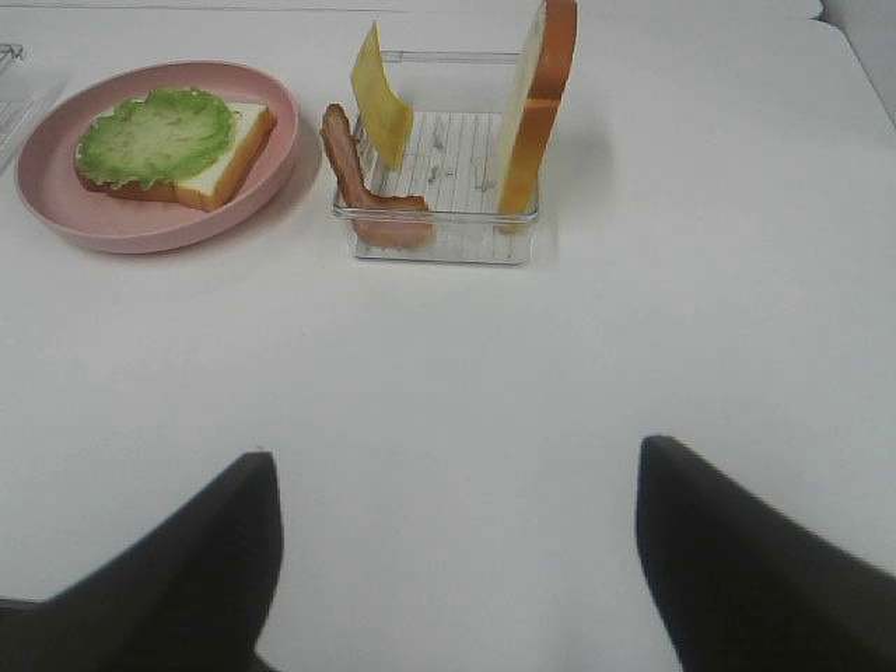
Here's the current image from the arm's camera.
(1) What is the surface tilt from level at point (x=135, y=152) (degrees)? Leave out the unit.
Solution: 3
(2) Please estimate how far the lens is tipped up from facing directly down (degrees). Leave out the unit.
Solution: 37
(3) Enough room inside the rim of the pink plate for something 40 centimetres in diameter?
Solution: no
